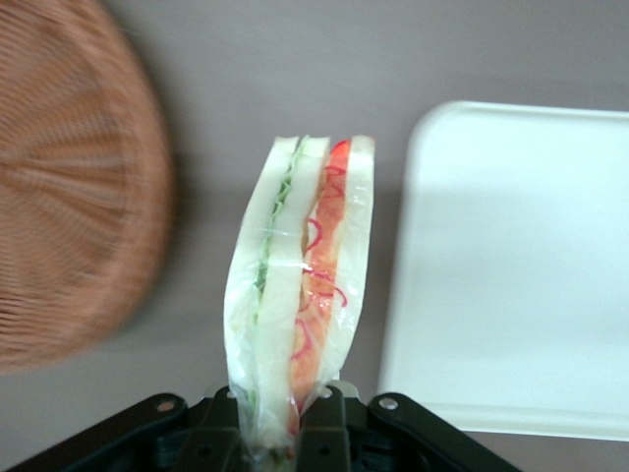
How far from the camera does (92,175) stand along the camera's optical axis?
0.882ft

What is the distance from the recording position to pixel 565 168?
0.898 ft

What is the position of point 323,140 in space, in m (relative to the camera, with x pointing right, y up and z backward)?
(0.003, 0.046, -0.174)

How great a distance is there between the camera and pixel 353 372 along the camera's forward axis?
1.071ft

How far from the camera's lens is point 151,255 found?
0.796 ft

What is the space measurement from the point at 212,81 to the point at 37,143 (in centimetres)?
12.9

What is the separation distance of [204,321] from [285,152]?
0.196 meters

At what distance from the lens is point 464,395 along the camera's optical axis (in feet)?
1.074

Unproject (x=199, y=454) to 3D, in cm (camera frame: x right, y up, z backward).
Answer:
(-2.6, -4.7, -8.4)

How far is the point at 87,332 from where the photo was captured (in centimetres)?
25.6

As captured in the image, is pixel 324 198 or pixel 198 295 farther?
pixel 198 295

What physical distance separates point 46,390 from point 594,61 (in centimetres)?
50.6

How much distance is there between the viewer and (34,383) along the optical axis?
337mm

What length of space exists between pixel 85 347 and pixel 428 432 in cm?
25.2

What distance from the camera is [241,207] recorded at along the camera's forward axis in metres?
0.289

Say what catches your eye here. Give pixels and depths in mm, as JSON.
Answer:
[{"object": "basket", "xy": [69, 187], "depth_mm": 272}, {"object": "tray", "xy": [511, 265], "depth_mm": 295}]

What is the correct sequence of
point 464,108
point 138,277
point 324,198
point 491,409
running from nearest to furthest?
point 324,198 < point 138,277 < point 464,108 < point 491,409

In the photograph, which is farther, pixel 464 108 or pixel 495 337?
pixel 495 337
